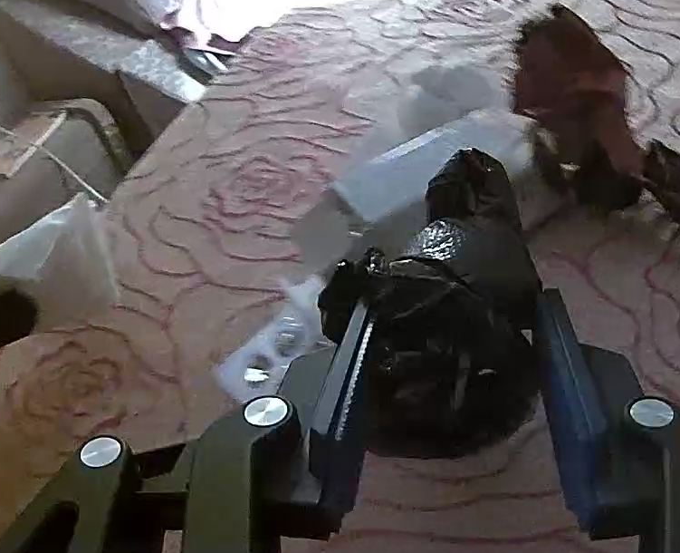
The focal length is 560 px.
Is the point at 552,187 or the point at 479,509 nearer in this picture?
the point at 479,509

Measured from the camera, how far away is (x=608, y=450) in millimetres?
71

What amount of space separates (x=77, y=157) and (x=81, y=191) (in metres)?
0.064

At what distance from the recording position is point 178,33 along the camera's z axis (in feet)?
3.089

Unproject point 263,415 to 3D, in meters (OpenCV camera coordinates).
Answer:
(-0.012, 0.021, 0.084)

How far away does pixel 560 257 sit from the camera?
0.190m

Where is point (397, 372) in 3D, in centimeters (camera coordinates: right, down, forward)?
(1.0, 1.8, 10.7)

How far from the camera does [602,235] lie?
188 mm

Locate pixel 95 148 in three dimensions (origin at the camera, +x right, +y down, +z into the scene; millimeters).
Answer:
(-478, -219, 983)

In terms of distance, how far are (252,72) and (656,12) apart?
263 mm

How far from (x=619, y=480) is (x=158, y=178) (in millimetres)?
290

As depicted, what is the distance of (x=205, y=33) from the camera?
0.920 m

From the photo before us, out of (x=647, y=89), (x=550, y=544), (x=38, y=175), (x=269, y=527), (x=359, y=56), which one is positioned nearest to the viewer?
(x=269, y=527)

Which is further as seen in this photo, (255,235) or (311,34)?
(311,34)

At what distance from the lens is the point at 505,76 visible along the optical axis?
0.268 metres

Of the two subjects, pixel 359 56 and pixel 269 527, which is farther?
pixel 359 56

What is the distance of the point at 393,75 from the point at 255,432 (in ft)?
0.855

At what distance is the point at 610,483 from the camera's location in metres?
0.066

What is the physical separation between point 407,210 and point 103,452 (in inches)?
4.97

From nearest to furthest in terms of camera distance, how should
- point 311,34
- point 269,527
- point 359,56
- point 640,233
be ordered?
point 269,527
point 640,233
point 359,56
point 311,34

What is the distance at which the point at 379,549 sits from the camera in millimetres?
150

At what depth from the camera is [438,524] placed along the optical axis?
0.490 ft

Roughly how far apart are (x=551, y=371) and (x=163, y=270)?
0.206 m
